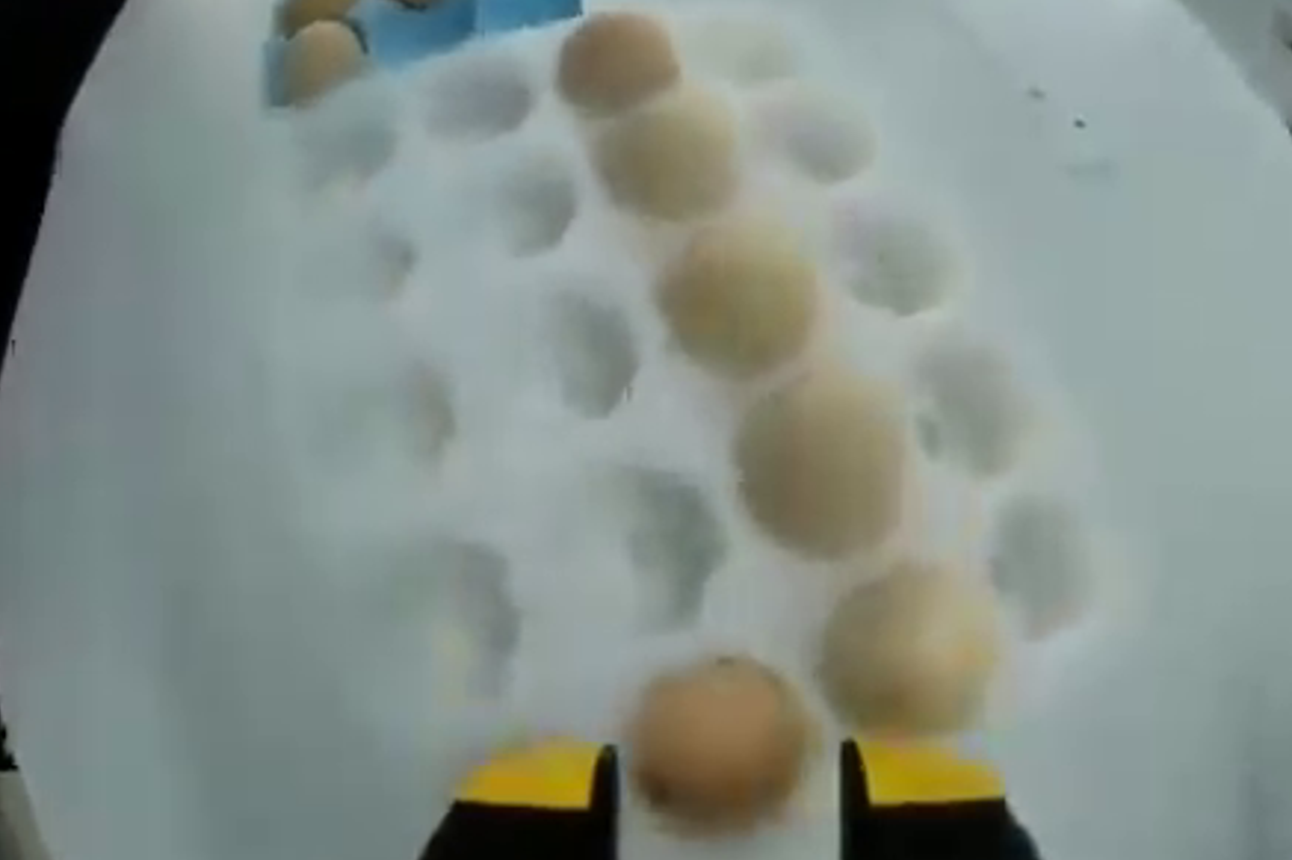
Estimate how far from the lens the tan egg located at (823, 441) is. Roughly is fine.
~15 cm

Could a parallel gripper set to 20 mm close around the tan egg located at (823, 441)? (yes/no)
No

